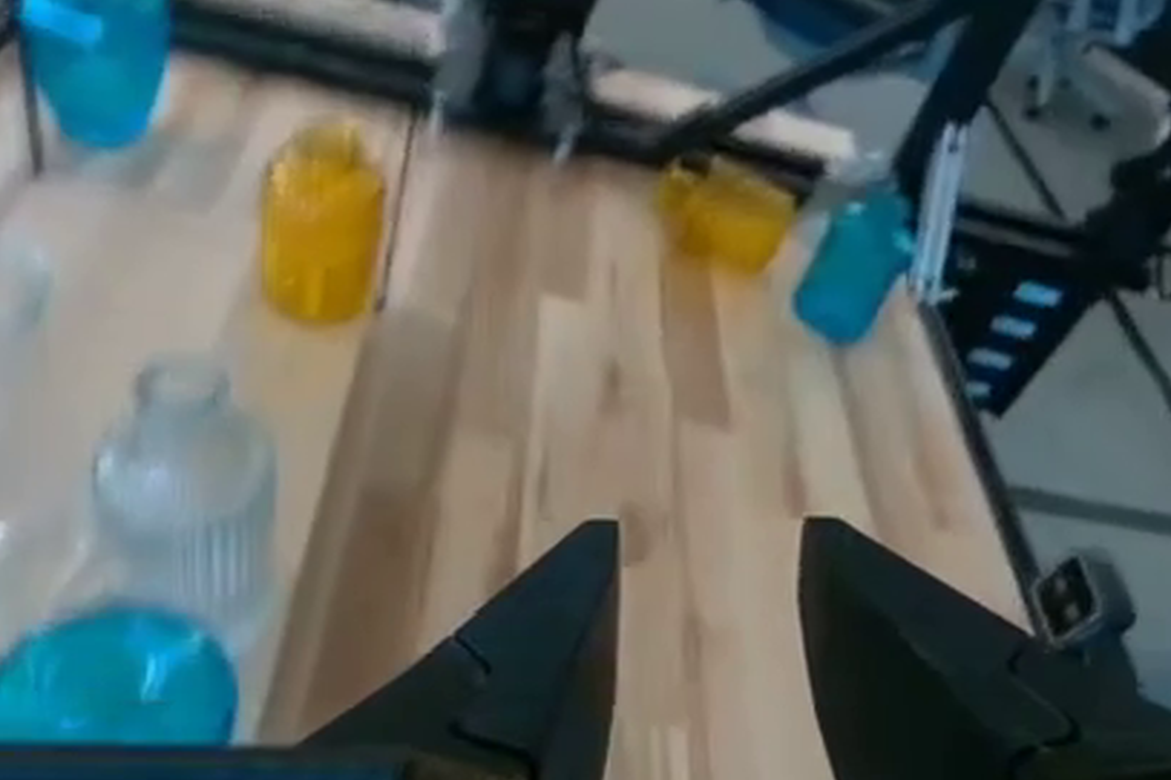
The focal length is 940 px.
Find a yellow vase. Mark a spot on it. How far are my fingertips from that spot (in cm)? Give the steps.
Where the fingertips would meet: pixel (722, 564), depth ≈ 11.0 cm
Yellow vase: pixel (326, 191), depth ≈ 46.3 cm
Ahead = object depth - fingertip depth = 46.3 - 11.0 = 35.3 cm
Right of the fingertips ≈ -16.4 cm
Down from the fingertips ≈ -12.4 cm
Distance = √(ahead² + right² + down²) = √(35.3² + (-16.4)² + (-12.4)²) = 40.9 cm
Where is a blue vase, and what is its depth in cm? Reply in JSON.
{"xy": [90, 15], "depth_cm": 56.5}
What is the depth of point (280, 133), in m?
0.697
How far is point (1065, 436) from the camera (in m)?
2.268
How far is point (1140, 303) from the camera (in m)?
2.890
